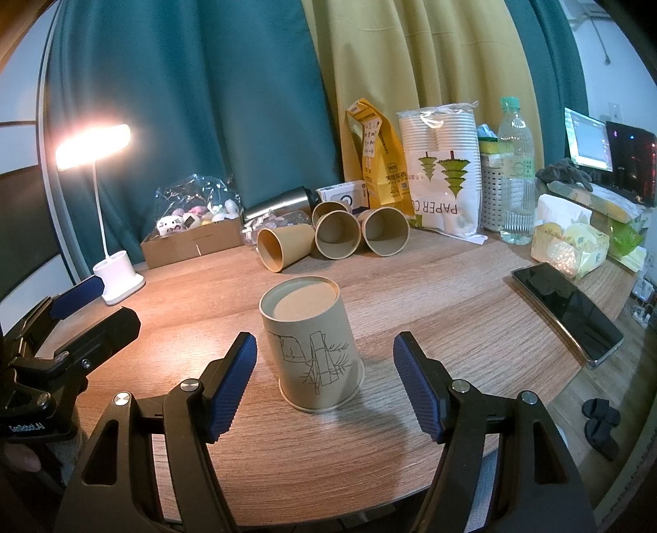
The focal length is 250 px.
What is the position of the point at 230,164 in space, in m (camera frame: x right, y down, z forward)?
(-0.230, -0.255, 0.545)

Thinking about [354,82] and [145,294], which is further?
[354,82]

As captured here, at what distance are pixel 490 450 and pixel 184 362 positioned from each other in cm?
28.6

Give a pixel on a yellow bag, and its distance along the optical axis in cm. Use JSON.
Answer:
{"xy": [373, 155], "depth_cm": 46.1}

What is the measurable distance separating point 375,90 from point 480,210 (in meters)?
0.40

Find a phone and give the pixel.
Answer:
[568,311]

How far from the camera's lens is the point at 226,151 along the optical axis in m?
0.53

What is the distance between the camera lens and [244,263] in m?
0.44

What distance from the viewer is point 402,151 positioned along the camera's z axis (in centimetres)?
44.1

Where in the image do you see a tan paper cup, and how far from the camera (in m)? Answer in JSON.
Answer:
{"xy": [312, 348], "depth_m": 0.146}

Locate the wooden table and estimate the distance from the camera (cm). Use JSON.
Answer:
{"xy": [430, 296], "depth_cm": 26.7}

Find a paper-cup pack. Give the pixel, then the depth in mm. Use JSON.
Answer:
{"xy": [443, 180], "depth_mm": 359}

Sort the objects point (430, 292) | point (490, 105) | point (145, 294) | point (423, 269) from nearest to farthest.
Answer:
1. point (430, 292)
2. point (423, 269)
3. point (145, 294)
4. point (490, 105)

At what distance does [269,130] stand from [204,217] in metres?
0.25

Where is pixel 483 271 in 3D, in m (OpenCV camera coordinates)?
(0.208, 0.003, 0.284)

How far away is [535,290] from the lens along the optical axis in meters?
0.21

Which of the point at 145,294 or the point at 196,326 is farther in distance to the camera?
the point at 145,294

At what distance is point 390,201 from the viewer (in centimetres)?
48.3

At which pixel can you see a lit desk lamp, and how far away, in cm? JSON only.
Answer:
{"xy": [117, 279], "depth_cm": 38.4}

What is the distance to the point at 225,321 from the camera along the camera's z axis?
0.29m

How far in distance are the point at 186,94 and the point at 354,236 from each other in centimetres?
54.3

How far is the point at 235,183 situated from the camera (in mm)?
562

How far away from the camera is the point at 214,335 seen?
0.870 feet
